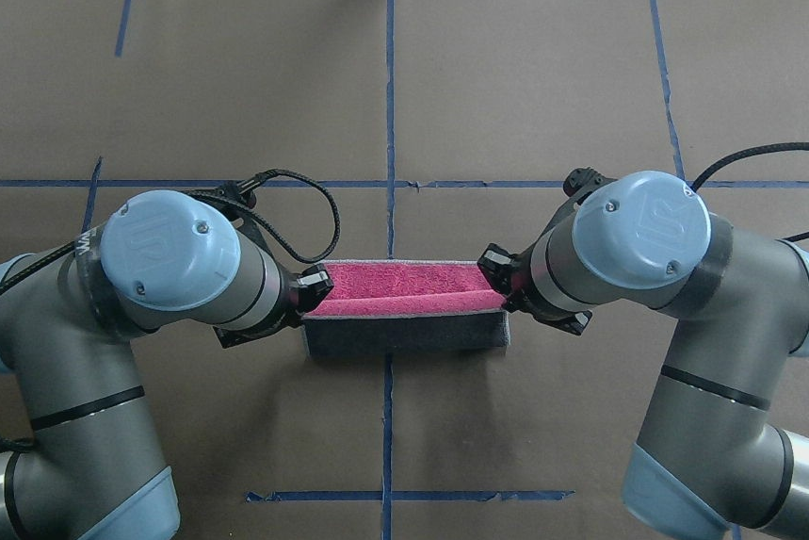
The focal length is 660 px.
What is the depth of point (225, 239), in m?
0.435
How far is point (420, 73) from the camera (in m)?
0.962
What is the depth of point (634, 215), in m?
0.416
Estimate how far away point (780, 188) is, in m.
0.897
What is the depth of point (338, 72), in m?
0.960
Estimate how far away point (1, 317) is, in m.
0.432
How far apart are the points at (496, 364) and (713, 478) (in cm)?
38.7
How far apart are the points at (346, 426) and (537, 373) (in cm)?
24.1
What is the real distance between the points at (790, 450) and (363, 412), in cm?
46.6
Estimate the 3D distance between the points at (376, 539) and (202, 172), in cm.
52.4
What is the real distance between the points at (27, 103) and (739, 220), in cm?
100.1
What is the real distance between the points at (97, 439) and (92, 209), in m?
0.532
